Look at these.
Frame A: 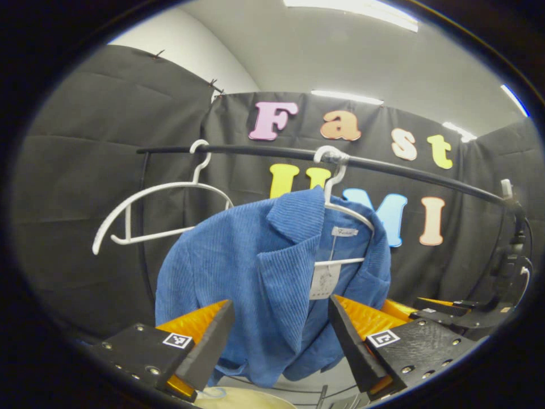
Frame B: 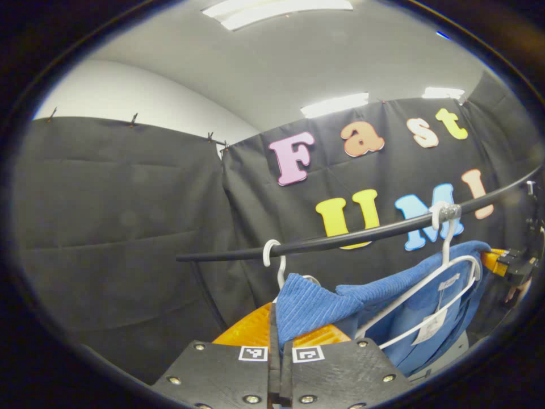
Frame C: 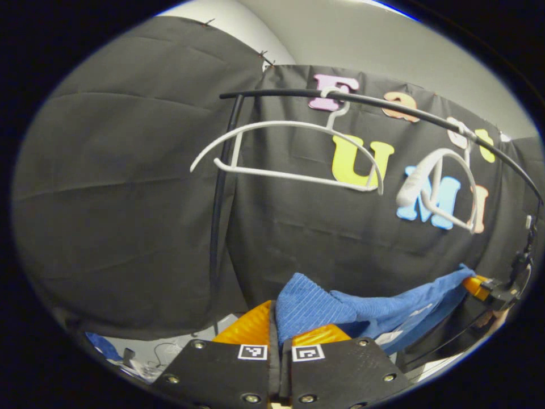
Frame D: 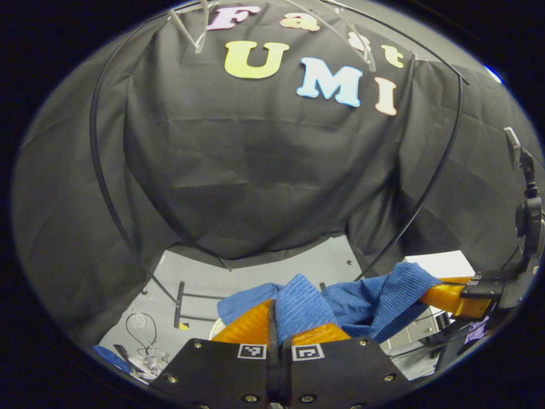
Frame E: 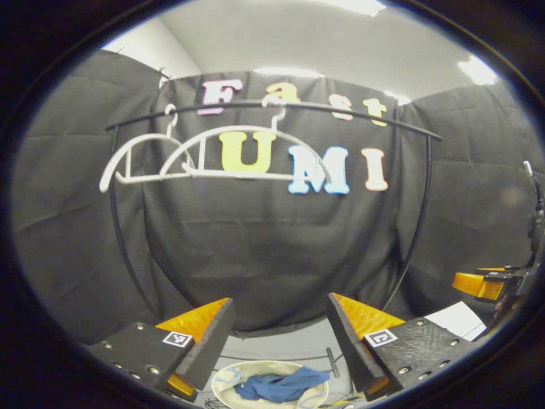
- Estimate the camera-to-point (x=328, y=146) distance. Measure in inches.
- 36.6 inches
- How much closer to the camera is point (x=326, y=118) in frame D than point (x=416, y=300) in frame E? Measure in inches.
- 6.0 inches
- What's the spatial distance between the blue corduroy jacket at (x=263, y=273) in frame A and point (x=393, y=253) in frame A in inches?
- 34.7 inches
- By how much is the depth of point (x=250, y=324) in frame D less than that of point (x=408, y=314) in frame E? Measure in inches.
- 29.8 inches
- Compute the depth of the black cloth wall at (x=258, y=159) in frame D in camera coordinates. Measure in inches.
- 29.5 inches
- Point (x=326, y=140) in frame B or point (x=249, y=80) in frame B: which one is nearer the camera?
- point (x=326, y=140) in frame B
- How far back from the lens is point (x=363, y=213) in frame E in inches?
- 36.1 inches
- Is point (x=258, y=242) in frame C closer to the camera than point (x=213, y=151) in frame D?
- no
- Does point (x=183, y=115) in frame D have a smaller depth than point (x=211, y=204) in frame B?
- yes
